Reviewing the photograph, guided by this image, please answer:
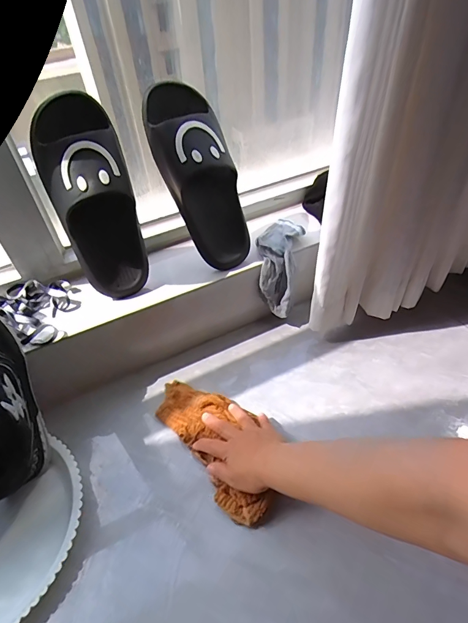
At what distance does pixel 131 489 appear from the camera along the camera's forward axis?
515mm

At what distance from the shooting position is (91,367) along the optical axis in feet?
2.096

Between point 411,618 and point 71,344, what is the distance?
0.574 meters

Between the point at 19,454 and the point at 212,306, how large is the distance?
36.2 cm

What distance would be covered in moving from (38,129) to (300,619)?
2.181ft

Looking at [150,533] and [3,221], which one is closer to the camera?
[150,533]

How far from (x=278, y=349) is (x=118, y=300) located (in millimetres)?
278

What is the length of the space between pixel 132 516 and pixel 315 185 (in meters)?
0.592

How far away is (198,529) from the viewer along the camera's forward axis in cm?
47.5

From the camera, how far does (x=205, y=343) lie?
0.699m

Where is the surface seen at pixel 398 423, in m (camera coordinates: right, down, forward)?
(0.236, 0.160, 0.549)

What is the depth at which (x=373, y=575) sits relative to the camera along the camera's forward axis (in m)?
0.427

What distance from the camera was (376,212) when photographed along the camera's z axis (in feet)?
1.953

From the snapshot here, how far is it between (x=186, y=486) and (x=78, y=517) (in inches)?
5.35

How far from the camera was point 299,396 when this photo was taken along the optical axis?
59.0 centimetres

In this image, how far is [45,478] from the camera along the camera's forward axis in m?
0.530

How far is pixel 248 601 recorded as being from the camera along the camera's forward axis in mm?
425

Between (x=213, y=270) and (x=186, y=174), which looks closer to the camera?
(x=186, y=174)

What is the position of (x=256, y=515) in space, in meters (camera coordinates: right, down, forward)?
(0.027, 0.247, 0.462)

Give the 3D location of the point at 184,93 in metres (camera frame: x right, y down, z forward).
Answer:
(-0.071, -0.310, 0.545)

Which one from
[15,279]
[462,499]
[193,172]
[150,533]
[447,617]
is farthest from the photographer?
[15,279]

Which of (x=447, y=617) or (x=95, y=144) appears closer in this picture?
(x=447, y=617)

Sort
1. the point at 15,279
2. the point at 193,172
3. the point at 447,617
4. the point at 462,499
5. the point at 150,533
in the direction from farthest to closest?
the point at 15,279 > the point at 193,172 > the point at 150,533 > the point at 447,617 > the point at 462,499
